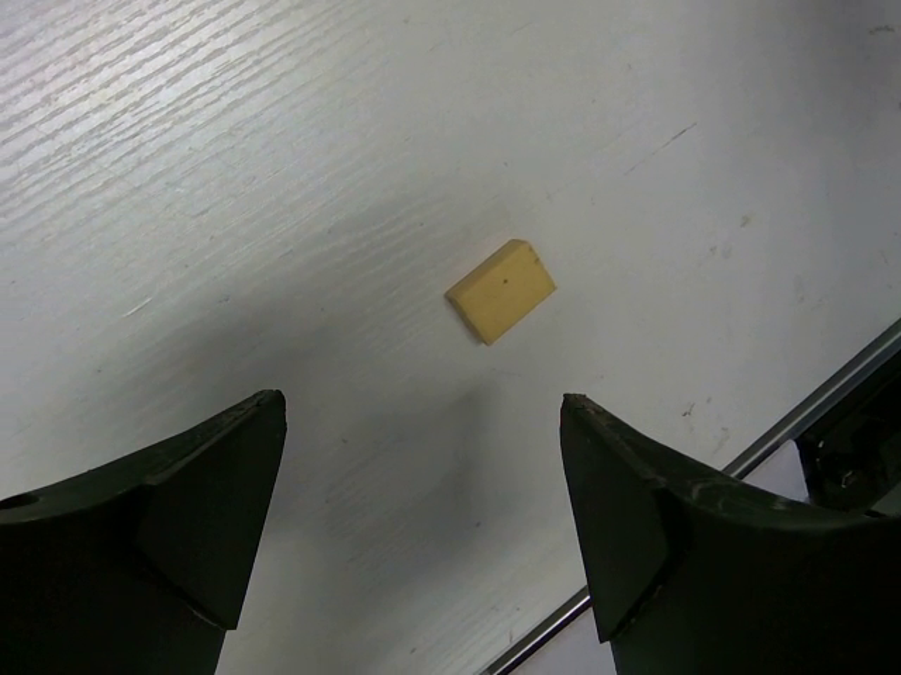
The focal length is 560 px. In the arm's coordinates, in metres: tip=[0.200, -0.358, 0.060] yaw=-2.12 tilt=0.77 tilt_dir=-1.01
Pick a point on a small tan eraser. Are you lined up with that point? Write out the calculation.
Small tan eraser: pixel (493, 298)
Spot straight below the gripper: (373, 365)
Gap right in the image ≈ 0.039 m
Gap up in the image ≈ 0.023 m
Image right, in the arm's axes = (cos(yaw), sin(yaw)) = (cos(-2.12), sin(-2.12)) = (-0.522, -0.853)
Image up, in the arm's axes = (-sin(yaw), cos(yaw)) = (0.853, -0.522)
Move = gap right × image right + gap up × image up = 0.039 × (-0.522, -0.853) + 0.023 × (0.853, -0.522) = (-0.001, -0.045) m
New position = tip + move = (0.200, -0.358) + (-0.001, -0.045) = (0.199, -0.403) m
Distance to move = √((-0.001)² + (-0.045)²) = 0.045 m
Lined up (within 0.02 m)? 0.045 ≥ 0.02, so no
